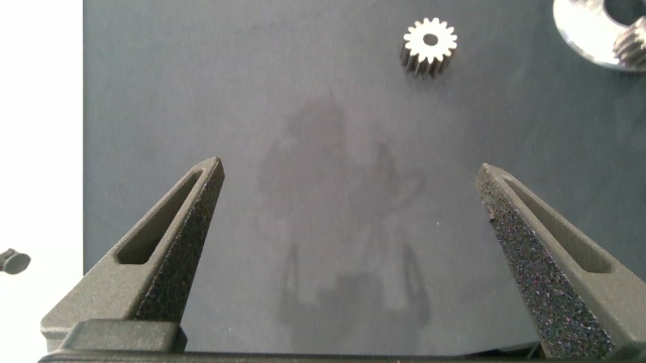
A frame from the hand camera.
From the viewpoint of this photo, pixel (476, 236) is 0.305 meters away.
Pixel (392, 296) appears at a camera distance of 0.298 meters.
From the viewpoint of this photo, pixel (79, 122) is 0.364 meters away.
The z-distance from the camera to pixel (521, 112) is 0.330 meters.
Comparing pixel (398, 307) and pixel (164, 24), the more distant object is pixel (164, 24).
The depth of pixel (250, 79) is 0.362 meters.
